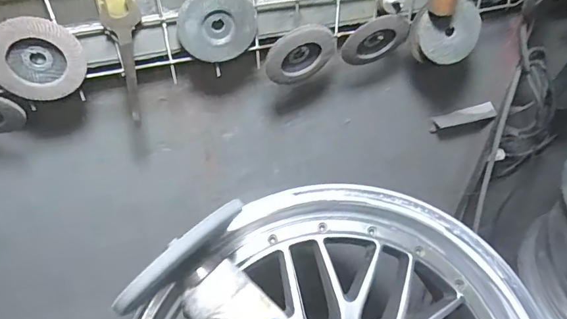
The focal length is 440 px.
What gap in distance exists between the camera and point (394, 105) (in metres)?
0.741

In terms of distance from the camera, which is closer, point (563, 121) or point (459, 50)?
point (459, 50)

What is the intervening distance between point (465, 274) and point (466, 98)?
0.348 m

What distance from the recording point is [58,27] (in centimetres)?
46.3

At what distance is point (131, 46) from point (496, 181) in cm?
89.3

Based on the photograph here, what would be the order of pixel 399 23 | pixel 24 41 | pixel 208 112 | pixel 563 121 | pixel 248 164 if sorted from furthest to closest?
pixel 563 121
pixel 248 164
pixel 208 112
pixel 399 23
pixel 24 41

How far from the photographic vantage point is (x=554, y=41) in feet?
2.801

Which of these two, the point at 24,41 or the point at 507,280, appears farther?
the point at 507,280

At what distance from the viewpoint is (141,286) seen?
1.199 feet

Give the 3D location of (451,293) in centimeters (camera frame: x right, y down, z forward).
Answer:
(21.0, 16.7, 54.7)

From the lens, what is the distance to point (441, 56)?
0.604 metres

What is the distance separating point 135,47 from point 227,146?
23.4 centimetres

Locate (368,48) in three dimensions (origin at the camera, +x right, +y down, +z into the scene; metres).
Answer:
(0.115, -0.150, 0.593)

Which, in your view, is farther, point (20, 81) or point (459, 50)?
point (459, 50)

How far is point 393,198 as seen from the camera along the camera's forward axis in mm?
538

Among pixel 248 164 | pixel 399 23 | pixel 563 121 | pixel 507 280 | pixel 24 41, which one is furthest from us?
pixel 563 121

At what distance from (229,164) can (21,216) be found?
33.8 cm

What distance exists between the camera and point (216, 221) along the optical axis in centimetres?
39.9

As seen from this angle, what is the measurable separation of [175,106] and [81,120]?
12.4 centimetres

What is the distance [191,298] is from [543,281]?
71.5 cm

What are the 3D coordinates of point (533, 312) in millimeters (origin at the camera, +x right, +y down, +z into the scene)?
(298, 182, 519)

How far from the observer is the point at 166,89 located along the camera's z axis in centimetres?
60.0

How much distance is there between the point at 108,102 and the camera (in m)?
0.583
